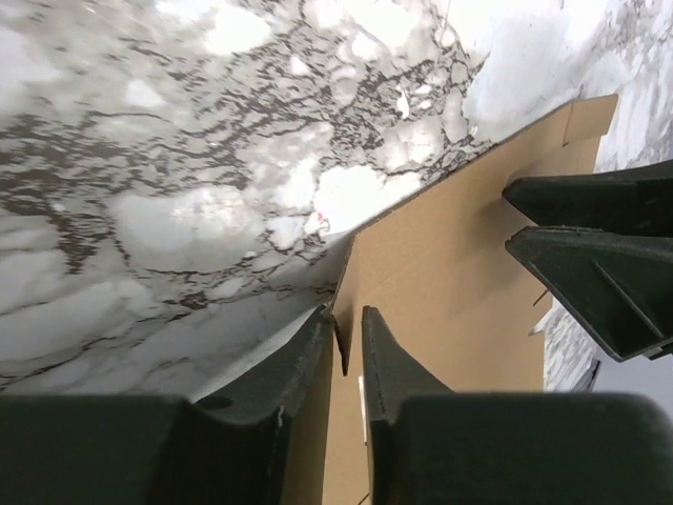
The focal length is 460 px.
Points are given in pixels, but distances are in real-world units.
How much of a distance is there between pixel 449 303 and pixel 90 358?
175 millimetres

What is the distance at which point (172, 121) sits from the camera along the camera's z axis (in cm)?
10.2

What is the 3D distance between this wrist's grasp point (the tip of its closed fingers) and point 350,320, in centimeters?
2.5

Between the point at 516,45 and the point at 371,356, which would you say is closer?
the point at 371,356

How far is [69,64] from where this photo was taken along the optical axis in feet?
0.280

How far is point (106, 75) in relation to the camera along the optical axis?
0.090 m

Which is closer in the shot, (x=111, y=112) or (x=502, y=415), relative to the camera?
(x=502, y=415)

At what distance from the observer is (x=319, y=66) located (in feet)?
0.411

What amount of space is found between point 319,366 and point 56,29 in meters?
0.081

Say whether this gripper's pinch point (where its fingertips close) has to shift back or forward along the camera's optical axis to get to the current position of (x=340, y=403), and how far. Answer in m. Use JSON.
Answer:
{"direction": "forward", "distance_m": 0.040}

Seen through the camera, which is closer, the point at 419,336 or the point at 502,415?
the point at 502,415

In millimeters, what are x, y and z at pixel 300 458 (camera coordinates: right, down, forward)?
(-6, 34, 76)

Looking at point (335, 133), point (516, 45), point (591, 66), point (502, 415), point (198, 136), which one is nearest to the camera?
point (502, 415)

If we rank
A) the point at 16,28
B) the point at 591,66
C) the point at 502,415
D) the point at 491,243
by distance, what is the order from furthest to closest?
1. the point at 591,66
2. the point at 491,243
3. the point at 16,28
4. the point at 502,415

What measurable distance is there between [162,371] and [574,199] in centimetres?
21.0

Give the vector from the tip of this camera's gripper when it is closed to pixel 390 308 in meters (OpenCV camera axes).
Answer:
(0.020, 0.004, 0.047)

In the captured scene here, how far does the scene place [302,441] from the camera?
0.077m

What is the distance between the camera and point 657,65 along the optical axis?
0.401 m

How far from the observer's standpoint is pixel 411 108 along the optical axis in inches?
6.31

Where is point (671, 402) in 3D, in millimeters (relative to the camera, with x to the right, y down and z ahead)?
(550, 246, 700)

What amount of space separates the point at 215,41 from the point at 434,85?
90 millimetres

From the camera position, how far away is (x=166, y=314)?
0.385ft

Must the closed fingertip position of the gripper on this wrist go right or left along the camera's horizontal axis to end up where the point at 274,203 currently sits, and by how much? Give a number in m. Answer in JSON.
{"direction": "left", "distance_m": 0.021}

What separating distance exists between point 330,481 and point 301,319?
9.4cm

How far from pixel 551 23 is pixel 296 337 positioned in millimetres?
205

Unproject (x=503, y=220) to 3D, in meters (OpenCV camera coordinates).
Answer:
(0.095, -0.018, 0.252)

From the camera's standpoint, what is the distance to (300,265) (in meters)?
0.146
